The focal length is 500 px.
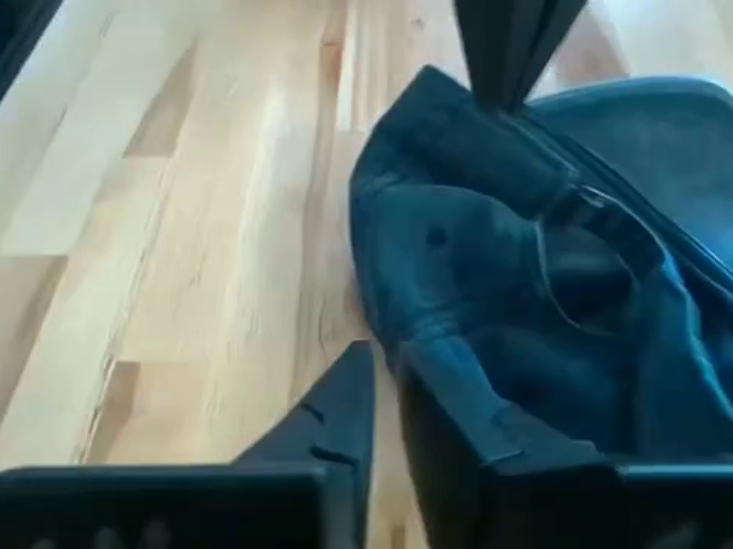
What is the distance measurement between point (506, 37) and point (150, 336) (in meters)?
0.191

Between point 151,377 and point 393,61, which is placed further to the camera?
point 393,61

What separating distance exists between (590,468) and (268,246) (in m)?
0.224

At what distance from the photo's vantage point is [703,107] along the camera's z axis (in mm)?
241

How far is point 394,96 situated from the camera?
0.305 meters

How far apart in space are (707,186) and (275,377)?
21.4 cm

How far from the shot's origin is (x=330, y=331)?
0.225 meters

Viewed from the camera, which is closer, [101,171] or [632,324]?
[632,324]

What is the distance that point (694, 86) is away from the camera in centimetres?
24.0

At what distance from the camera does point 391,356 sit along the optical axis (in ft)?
0.686

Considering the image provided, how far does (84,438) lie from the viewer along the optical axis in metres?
0.204

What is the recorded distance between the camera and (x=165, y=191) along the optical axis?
0.896 ft

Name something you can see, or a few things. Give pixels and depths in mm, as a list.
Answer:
- hat (565, 275): 206 mm

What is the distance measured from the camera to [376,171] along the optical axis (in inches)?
8.82

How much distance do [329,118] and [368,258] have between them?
0.403 ft

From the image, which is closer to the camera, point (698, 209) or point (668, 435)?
point (668, 435)

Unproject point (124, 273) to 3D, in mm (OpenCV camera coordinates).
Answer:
(-123, 0, 246)

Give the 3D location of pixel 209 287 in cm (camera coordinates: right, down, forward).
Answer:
(-7.7, 0.6, 24.0)
